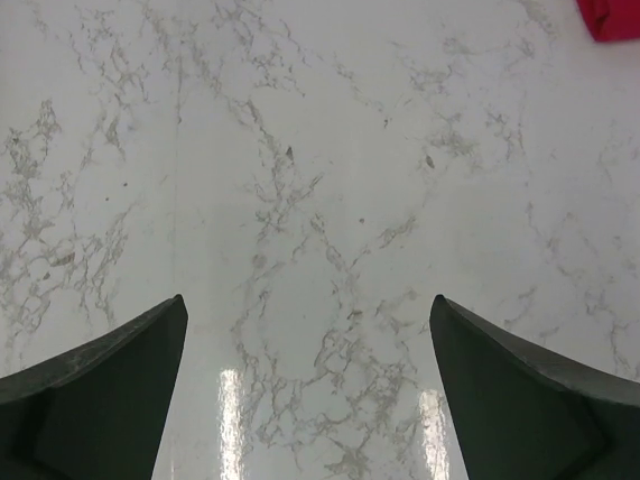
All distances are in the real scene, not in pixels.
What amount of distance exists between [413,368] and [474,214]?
138mm

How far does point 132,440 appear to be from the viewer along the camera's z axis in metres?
0.105

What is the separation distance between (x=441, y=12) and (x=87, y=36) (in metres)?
0.382

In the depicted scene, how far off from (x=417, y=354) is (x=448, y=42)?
0.294 m

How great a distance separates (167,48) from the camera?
46.4 centimetres

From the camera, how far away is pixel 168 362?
13.2 cm

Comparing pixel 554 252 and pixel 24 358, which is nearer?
pixel 554 252

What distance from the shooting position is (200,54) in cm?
45.7

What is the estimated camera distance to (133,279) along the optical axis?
396 mm

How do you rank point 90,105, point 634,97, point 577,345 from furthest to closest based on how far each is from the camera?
point 90,105 → point 634,97 → point 577,345

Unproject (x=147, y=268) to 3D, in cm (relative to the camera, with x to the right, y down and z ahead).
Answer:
(-15.8, 2.6, 39.7)

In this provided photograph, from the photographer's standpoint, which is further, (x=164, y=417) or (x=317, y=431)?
(x=317, y=431)

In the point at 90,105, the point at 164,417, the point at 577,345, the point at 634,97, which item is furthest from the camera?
the point at 90,105

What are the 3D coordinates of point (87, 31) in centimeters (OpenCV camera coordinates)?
(-26.0, -23.3, 48.6)

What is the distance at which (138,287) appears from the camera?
15.50 inches

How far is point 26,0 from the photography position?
0.512 metres

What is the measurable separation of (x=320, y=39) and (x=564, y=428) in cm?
43.9

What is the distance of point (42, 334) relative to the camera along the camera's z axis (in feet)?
1.290

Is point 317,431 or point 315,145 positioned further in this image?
point 315,145

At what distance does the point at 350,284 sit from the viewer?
369 mm

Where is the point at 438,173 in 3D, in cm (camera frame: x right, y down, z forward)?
(10.4, -5.8, 38.7)

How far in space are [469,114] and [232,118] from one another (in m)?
0.222

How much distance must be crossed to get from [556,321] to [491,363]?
28.3 cm
